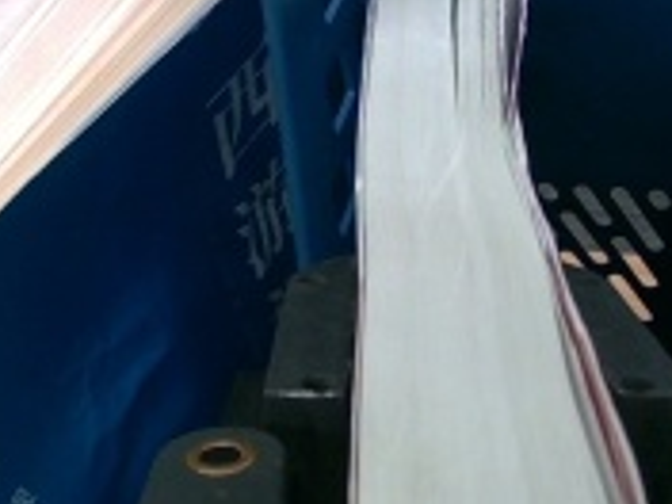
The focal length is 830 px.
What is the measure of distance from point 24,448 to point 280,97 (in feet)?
0.23

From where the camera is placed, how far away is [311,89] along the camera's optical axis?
0.426ft

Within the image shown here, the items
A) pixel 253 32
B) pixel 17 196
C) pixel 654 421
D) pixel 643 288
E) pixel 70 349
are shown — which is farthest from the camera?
pixel 643 288

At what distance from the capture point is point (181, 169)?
157 mm

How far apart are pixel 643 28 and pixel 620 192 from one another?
5.6cm

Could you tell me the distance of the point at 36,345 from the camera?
5.28 inches

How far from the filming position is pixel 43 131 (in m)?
0.13

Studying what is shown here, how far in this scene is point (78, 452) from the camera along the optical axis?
0.15 meters

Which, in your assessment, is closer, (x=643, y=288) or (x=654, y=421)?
(x=654, y=421)

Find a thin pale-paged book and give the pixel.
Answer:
(456, 196)

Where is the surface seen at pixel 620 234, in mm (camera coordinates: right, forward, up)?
(89, 255, 5)

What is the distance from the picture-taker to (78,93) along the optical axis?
0.14m

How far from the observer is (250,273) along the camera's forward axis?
19.5 centimetres

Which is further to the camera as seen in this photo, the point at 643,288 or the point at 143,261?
the point at 643,288

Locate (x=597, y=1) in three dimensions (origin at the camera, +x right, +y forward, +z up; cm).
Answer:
(6.3, 20.0, 6.1)

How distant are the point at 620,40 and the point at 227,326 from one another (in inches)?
4.71

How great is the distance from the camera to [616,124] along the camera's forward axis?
225 millimetres
